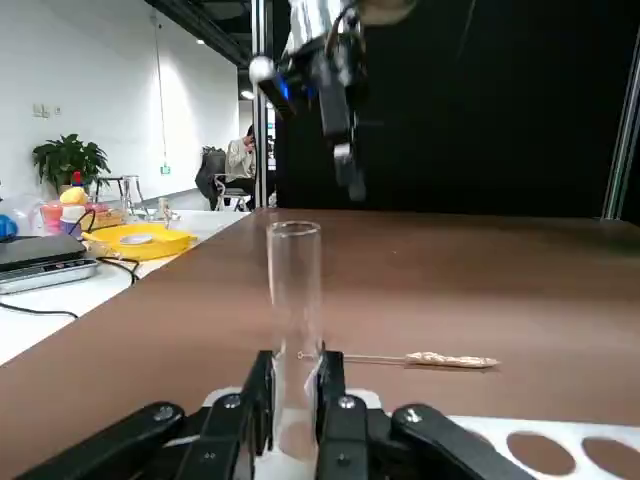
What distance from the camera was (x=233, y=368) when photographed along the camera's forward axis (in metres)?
0.37

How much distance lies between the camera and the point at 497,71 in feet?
3.93

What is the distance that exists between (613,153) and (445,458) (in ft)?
4.84

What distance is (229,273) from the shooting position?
64.7 cm

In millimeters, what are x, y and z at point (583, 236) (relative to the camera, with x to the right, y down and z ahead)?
(667, -23, 981)

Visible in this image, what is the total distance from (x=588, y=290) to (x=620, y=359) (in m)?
0.23

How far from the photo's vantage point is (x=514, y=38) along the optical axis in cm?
117.2

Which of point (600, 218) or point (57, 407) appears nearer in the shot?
point (57, 407)

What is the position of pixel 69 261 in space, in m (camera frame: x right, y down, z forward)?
(-0.419, 0.027, 0.640)

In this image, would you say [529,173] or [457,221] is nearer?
[457,221]

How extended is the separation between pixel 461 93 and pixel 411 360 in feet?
3.57

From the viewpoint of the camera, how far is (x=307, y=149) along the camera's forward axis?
4.317 feet

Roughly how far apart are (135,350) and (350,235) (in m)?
0.62

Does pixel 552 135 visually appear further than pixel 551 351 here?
Yes

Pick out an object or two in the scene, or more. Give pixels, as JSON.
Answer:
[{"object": "clear glass test tube", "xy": [293, 301]}]

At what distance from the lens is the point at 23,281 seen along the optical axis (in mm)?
570

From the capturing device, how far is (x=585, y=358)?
1.307 feet

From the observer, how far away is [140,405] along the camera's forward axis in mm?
314
